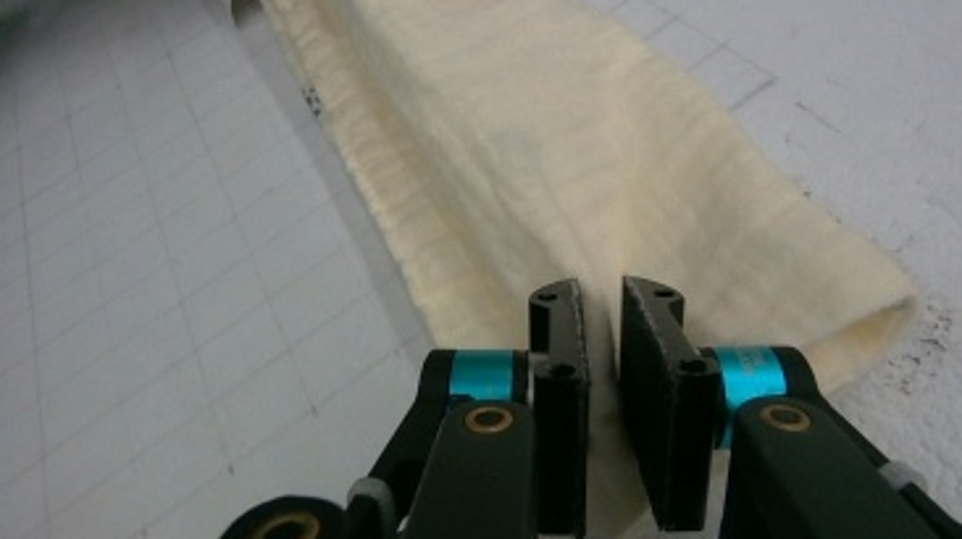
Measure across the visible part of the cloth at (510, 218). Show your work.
Physical span ≈ 8.3 cm
Endpoints: (410, 297), (692, 78)
Apparent span = √((692 - 410)² + (297 - 78)²) = 357 px
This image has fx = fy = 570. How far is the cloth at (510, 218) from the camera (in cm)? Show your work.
Depth = focal length · physical span / apparent span = 570 · 8.3 / 357 = 13.3 cm
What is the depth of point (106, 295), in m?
0.177
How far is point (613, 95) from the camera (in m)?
0.138
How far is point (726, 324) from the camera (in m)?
0.099
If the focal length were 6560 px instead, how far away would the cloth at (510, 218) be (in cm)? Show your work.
Depth = focal length · physical span / apparent span = 6560 · 8.3 / 357 = 152.5 cm
